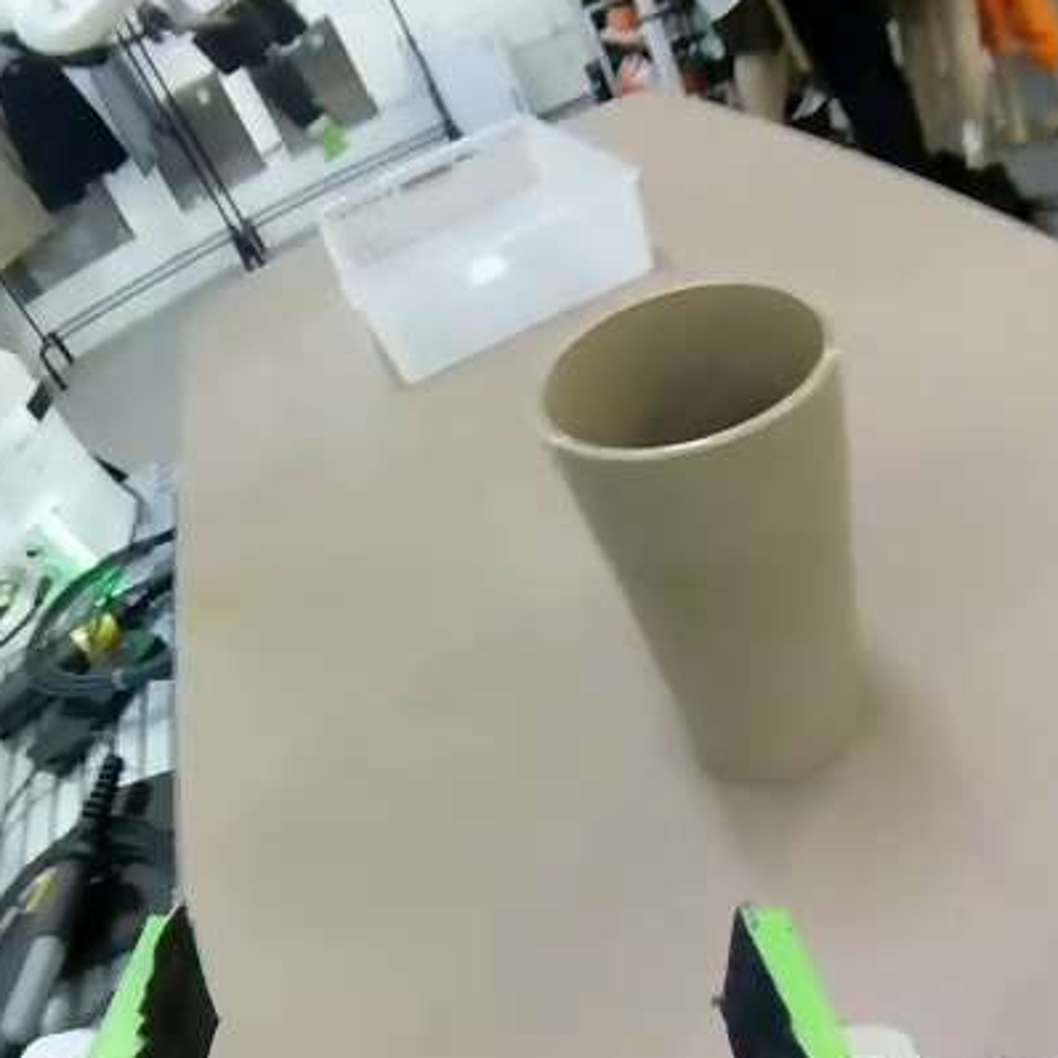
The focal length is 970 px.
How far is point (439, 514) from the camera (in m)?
0.53
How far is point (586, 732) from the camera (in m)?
0.39
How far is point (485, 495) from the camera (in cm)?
52.2
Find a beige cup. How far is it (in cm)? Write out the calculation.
Pixel: (679, 370)
Opposite edges: (600, 544), (849, 523)
Size in the image = √((849 - 600)² + (544 - 523)²) = 250 px
Real size ≈ 7.3 cm
Depth = focal length · real size / size in the image = 970 · 7.3 / 250 = 28.3 cm
